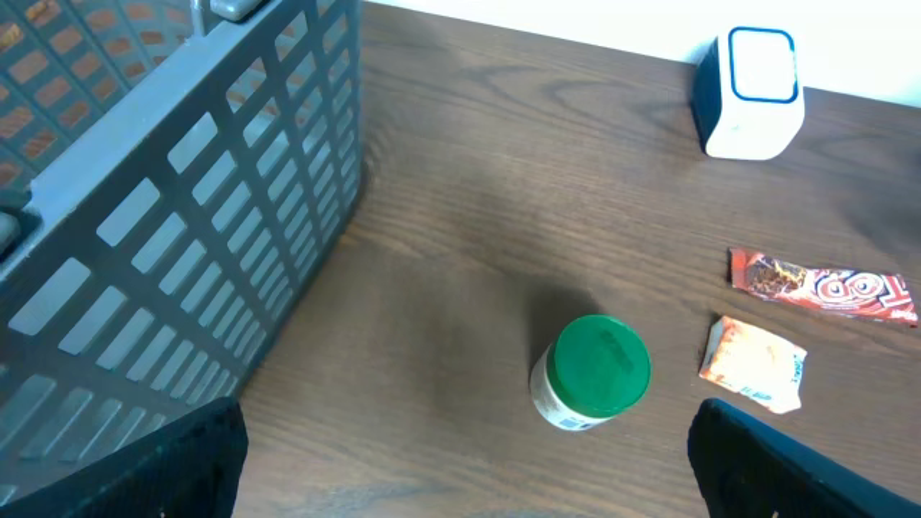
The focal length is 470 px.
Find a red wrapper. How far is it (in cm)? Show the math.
Position in the image: (858, 294)
Endpoints: (820, 309), (827, 269)
Size in pixels = √((827 - 820)² + (309 - 269)²) = 41 px
Actual size ≈ 3.7 cm
Distance from the camera = focal length × actual size / size in pixels = 470 × 3.7 / 41 = 42.4 cm
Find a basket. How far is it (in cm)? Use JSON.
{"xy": [196, 180], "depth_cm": 19.1}
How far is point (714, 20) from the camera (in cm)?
53.6
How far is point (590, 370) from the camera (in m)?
0.31
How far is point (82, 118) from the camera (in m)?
0.38
